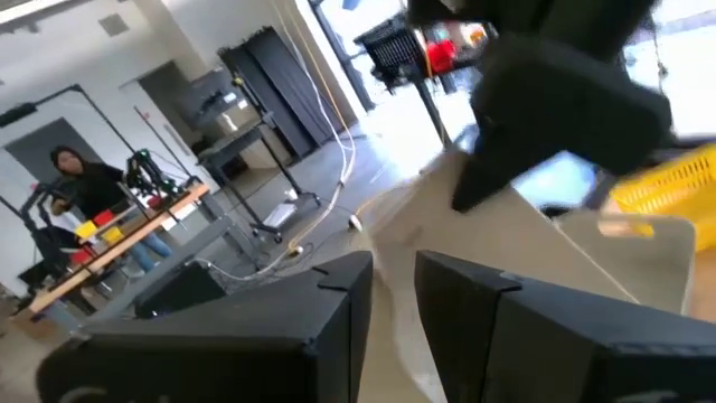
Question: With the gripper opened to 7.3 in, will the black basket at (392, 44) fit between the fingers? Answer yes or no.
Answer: no

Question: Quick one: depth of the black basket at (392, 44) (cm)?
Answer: 230.3

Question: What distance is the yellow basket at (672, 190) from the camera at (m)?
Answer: 0.505

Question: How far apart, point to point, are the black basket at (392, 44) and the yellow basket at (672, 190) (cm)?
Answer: 207.5

